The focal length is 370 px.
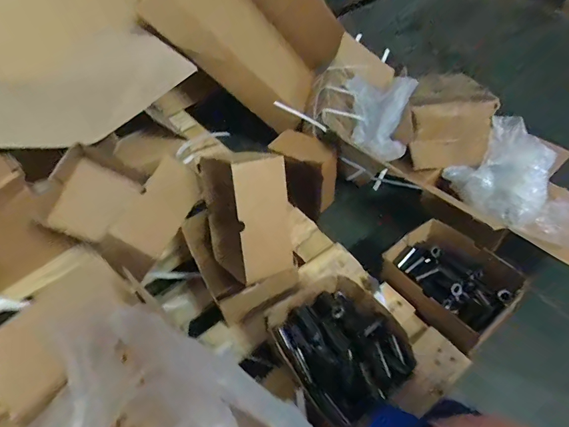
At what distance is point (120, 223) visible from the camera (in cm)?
72.8

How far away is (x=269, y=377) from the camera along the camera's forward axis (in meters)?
0.606

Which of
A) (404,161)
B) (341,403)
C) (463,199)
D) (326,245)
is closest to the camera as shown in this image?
(341,403)

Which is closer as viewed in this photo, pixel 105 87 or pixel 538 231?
pixel 538 231

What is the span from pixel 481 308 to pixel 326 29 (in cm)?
86.6

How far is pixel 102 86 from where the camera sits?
2.972ft

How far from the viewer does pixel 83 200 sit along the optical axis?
698mm

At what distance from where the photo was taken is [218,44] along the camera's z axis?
90.2cm

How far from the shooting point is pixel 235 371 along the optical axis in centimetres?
38.7

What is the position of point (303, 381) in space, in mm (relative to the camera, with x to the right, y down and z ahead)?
(26, 234, 523)

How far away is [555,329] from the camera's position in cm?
61.2

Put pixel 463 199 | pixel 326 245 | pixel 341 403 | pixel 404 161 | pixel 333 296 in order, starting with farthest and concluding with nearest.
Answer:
pixel 404 161 > pixel 463 199 > pixel 326 245 > pixel 333 296 > pixel 341 403

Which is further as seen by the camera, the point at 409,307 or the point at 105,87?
the point at 105,87

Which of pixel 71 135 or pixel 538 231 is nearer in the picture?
pixel 538 231

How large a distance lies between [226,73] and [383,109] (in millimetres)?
405

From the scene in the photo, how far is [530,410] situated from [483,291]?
187 millimetres

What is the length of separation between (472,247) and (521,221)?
206mm

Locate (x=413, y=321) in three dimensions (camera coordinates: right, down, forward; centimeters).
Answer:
(22.4, 18.9, 65.2)

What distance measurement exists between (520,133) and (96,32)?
3.365ft

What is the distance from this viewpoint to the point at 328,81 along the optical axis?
1.002 m

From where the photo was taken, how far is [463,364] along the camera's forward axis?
0.605 m

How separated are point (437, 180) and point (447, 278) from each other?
1.022 feet

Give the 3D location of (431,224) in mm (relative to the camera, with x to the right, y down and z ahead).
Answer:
(285, 21, 727)
